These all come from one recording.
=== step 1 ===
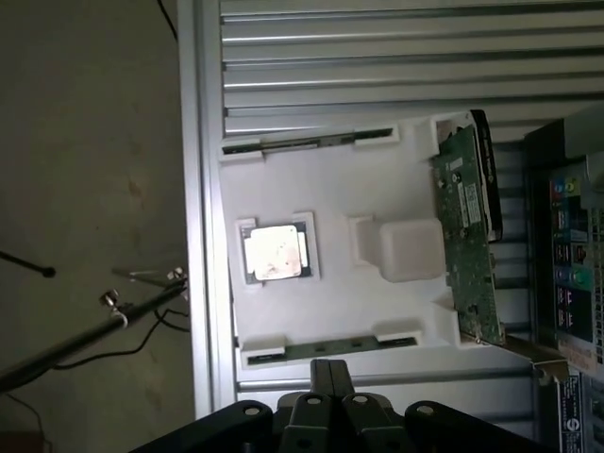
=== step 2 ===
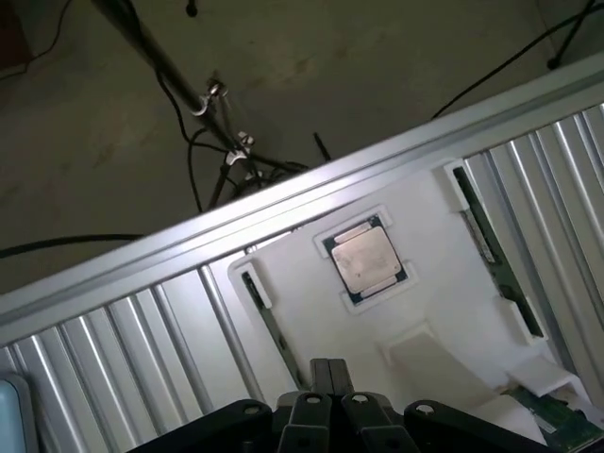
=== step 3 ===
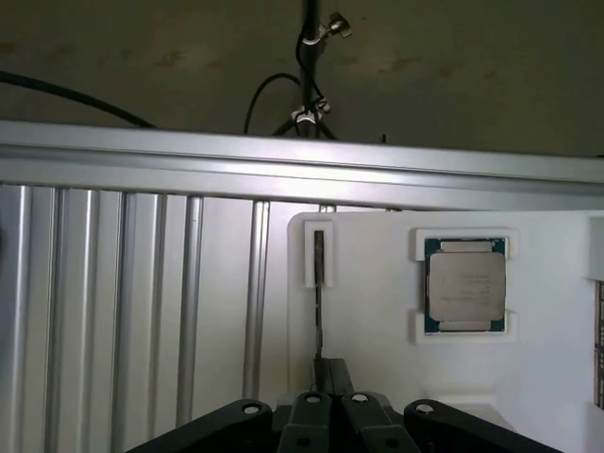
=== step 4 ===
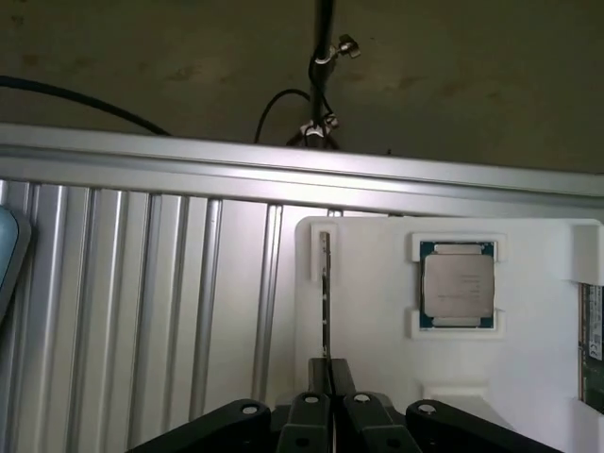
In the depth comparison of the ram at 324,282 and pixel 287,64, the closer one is the ram at 324,282.
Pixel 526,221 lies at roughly 24 cm from the camera.
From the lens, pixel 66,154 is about 25 cm away.
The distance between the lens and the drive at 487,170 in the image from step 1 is 24 cm.
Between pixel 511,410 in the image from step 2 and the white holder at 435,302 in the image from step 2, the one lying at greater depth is the white holder at 435,302 in the image from step 2.
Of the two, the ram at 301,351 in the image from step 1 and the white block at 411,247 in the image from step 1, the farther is the ram.
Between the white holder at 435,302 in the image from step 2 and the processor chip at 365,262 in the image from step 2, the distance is 7 cm.
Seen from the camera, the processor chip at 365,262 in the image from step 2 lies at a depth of 27 cm.
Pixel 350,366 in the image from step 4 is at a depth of 24 cm.
